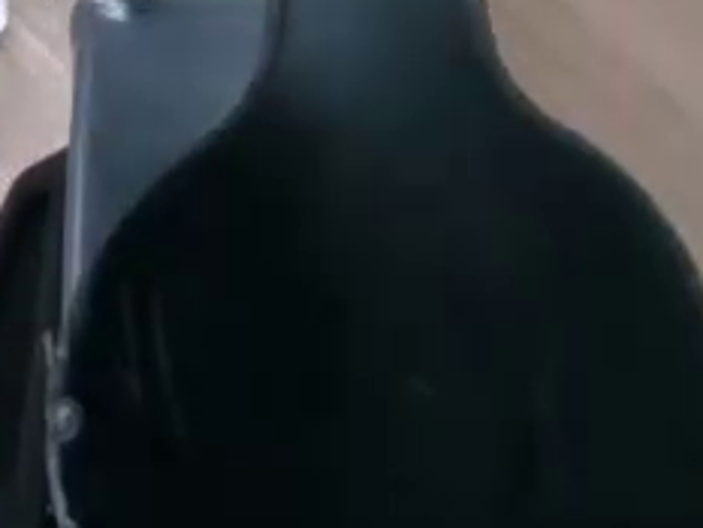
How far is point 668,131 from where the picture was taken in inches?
16.11

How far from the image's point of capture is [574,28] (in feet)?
1.330

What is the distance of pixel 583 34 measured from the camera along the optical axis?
0.406 meters

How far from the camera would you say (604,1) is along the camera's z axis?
413 millimetres
